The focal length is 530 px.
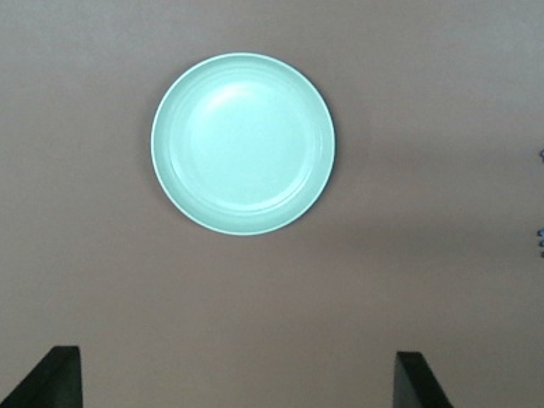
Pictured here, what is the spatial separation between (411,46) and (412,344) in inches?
14.10

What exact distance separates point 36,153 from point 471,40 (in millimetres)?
505

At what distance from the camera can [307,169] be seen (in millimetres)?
603

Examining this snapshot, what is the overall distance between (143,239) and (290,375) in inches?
9.75

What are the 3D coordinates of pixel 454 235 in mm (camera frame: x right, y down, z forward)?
(215, 37, 633)

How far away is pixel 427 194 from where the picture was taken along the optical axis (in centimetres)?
62.0

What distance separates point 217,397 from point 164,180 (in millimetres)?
287

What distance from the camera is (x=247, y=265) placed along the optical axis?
2.088ft

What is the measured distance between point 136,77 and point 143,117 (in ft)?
0.146

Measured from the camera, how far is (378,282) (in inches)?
25.39

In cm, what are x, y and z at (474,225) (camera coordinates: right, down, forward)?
(23.9, 2.6, 63.0)

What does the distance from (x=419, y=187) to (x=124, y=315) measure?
1.256 ft

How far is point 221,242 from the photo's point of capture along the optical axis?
24.77 inches

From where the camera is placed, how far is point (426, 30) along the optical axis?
57.6 cm

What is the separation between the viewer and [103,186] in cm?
61.1

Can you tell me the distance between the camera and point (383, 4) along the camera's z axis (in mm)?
568

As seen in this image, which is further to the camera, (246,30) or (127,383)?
(127,383)

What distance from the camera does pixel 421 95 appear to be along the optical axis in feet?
1.944

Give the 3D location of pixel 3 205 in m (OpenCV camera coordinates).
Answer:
(-0.311, 0.001, 0.615)

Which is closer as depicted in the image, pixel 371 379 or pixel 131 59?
pixel 131 59
